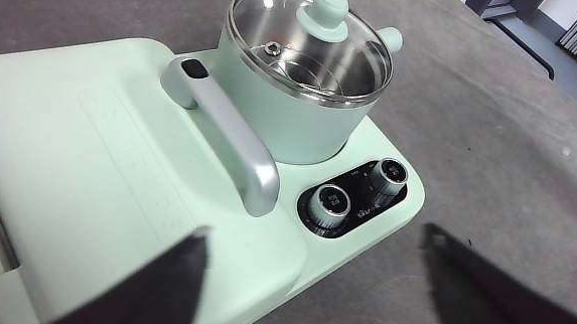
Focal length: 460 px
Best lateral move for the gripper to line up with the pot at (303, 66): left.
To avoid the lid, the gripper should sidestep right.
